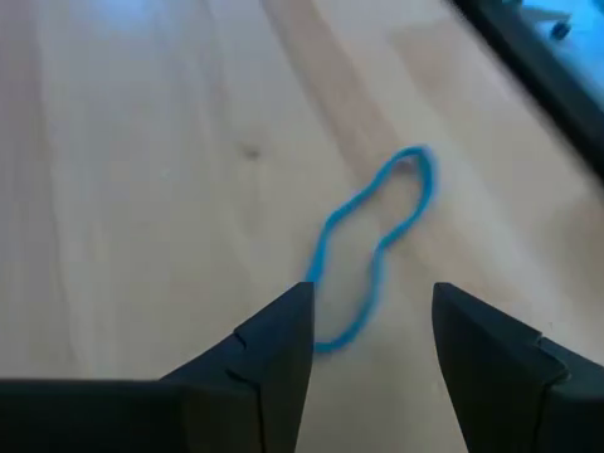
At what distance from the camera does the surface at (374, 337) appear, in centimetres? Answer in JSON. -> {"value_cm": 11.8}
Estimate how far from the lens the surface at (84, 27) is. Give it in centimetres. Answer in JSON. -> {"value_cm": 17.9}
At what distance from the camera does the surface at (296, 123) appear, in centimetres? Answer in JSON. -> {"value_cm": 15.8}
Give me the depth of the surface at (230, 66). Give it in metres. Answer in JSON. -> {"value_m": 0.172}
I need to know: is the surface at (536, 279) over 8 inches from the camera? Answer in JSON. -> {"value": false}
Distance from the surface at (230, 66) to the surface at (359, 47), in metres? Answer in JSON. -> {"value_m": 0.058}
